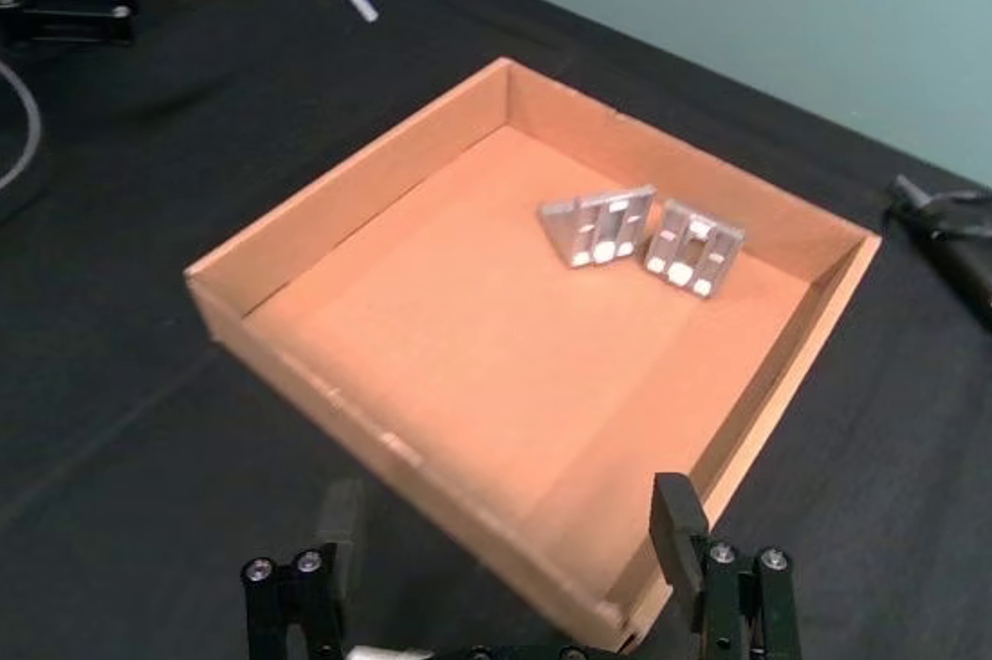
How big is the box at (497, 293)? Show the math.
Physical span ≈ 20.0 cm
Opposite edges: (319, 180), (755, 456)
Span in the image = sqrt((755 - 319)^2 + (456 - 180)^2) = 516 px
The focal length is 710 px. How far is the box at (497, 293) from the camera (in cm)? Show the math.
Distance = focal length * physical span / span in the image = 710 * 20.0 / 516 = 27.5 cm
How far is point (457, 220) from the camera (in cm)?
34.7
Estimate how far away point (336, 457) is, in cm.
26.8
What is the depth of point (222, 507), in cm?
25.3
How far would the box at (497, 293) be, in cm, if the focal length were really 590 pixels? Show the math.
Distance = focal length * physical span / span in the image = 590 * 20.0 / 516 = 22.9 cm
